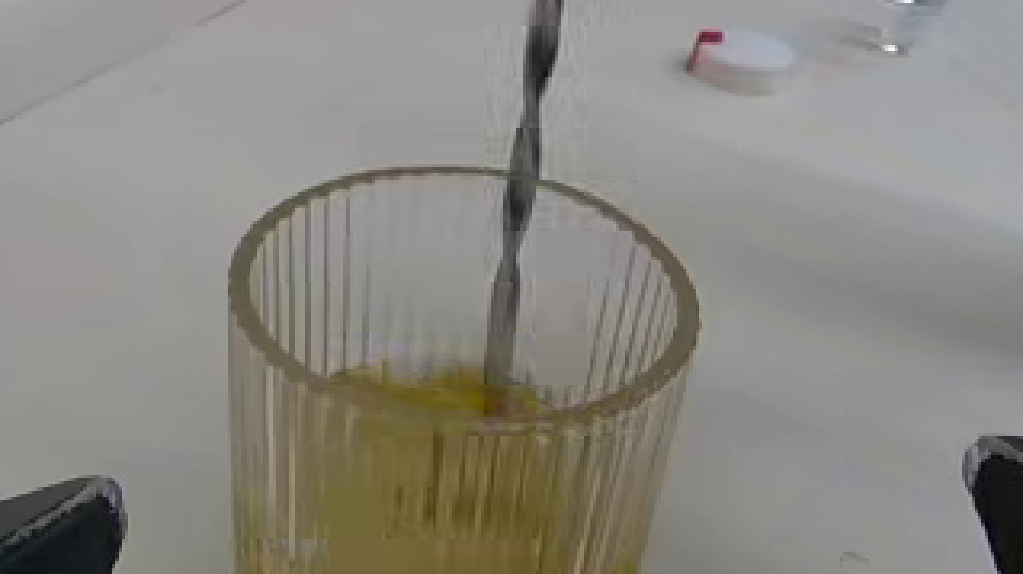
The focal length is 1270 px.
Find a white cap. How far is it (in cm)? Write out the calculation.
Pixel: (735, 62)
Edge pixels: (694, 51), (792, 71)
Apparent size = sqrt((792 - 694)**2 + (71 - 51)**2) = 100 px
Physical size ~ 3.6 cm
Depth = focal length * physical size / apparent size = 1270 * 3.6 / 100 = 45.7 cm
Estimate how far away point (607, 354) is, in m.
0.20
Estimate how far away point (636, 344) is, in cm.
19.7
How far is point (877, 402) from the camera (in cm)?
31.8
